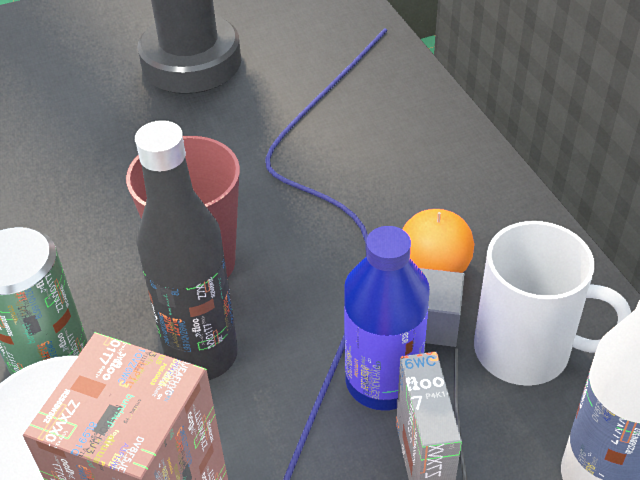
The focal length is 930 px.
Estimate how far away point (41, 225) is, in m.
0.873
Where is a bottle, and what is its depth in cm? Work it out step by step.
Location: (183, 257)
Opposite edges: (140, 259), (221, 243)
Apparent span = sqrt((221 - 140)^2 + (259 - 243)^2) = 83 px
Physical span: about 5.7 cm
Distance from the camera = focal length * physical span / apparent span = 930 * 5.7 / 83 = 63.9 cm
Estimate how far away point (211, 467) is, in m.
0.566
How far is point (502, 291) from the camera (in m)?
0.675
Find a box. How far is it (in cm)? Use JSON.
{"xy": [426, 420], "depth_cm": 61.3}
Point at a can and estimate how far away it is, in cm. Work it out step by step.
Location: (35, 302)
Opposite edges: (9, 228), (47, 359)
Apparent span = sqrt((47 - 9)^2 + (359 - 228)^2) = 136 px
Physical span: about 10.6 cm
Distance from the camera = focal length * physical span / apparent span = 930 * 10.6 / 136 = 72.5 cm
